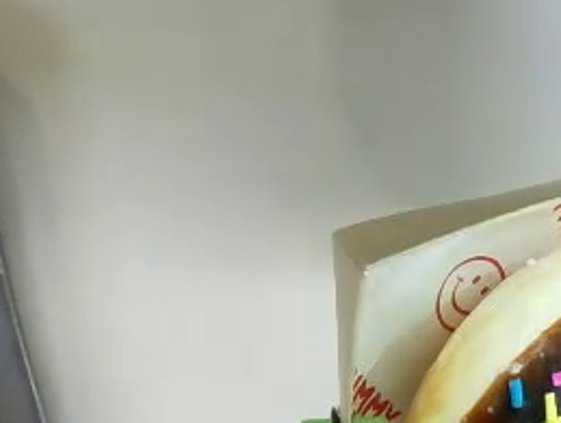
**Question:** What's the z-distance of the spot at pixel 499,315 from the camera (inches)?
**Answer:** Somewhere near 5.0 inches.

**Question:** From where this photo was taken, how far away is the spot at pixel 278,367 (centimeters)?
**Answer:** It's 37.4 centimeters away.

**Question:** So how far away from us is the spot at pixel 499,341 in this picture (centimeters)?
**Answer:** 12.5 centimeters, roughly.

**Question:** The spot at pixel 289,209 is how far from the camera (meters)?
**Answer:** Looks like 0.335 meters.

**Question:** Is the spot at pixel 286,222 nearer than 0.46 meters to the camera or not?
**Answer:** Yes

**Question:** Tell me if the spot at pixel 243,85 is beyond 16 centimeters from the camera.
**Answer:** Yes

